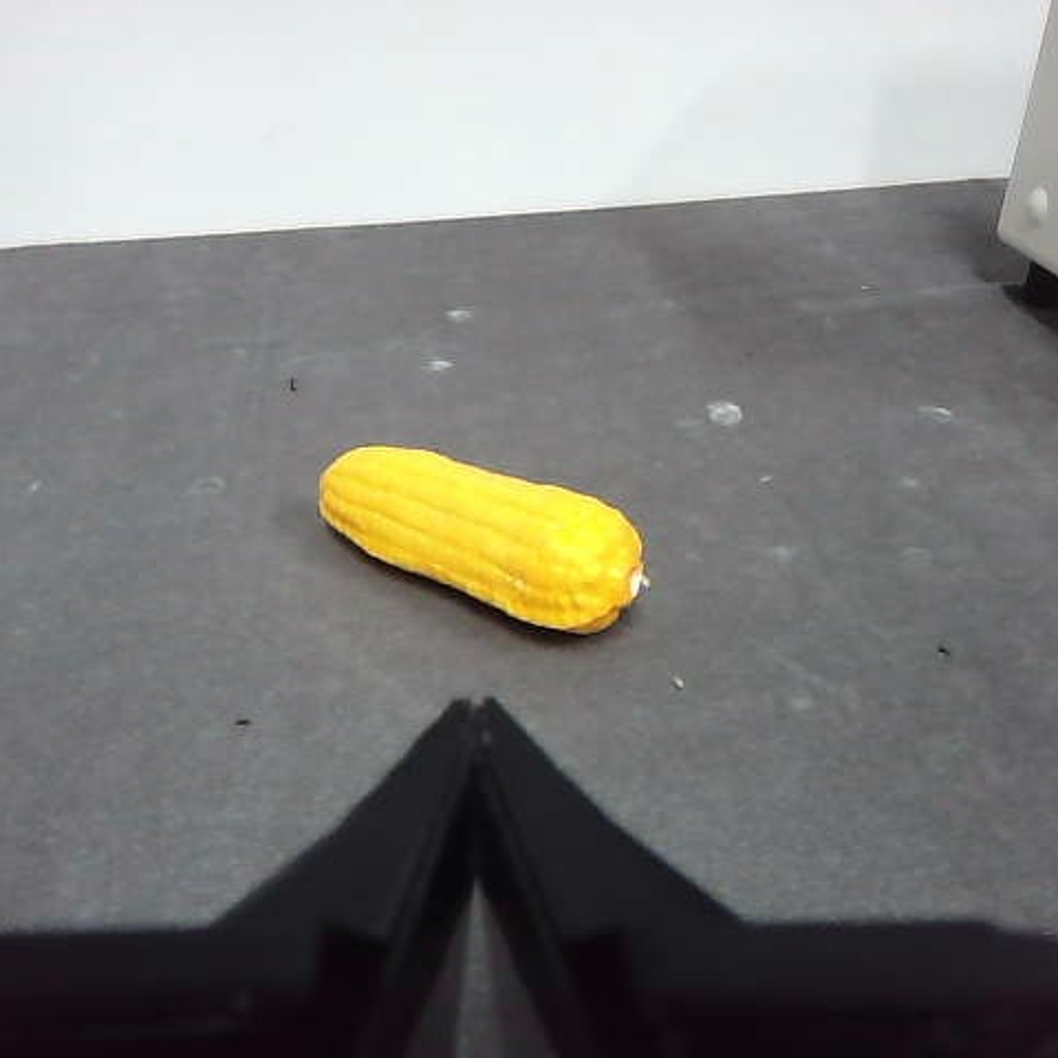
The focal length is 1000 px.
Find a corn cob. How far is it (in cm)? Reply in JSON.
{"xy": [483, 534], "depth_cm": 32.1}
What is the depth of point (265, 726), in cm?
29.9
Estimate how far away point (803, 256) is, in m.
0.627
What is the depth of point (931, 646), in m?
0.316
